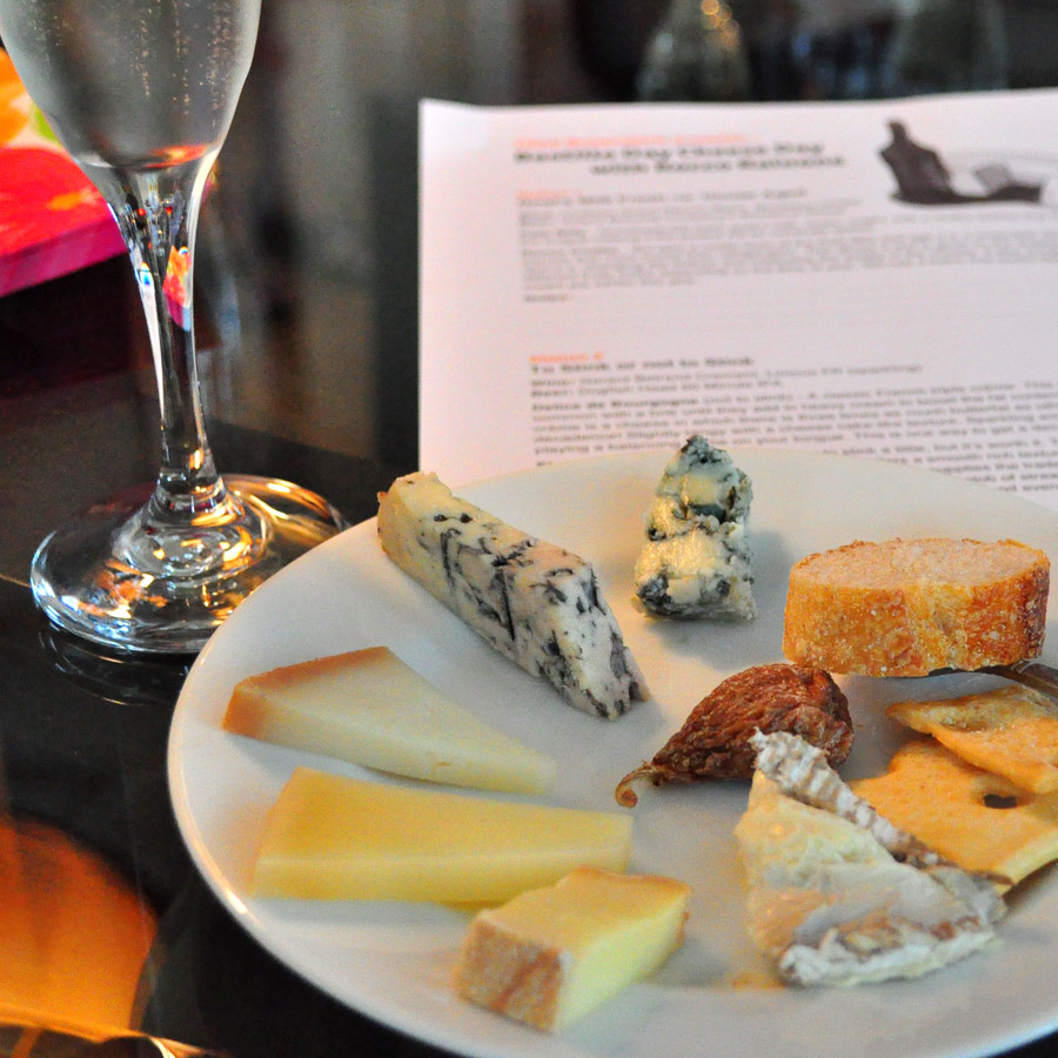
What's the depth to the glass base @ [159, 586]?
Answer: 0.415 m or so.
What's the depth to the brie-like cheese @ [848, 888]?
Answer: 0.311 m or so.
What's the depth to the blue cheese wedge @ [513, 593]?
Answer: 0.386 m or so.
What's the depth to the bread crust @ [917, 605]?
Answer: 0.382 m or so.
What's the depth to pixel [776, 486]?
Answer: 0.431 m or so.
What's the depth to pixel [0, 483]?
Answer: 0.473 m or so.
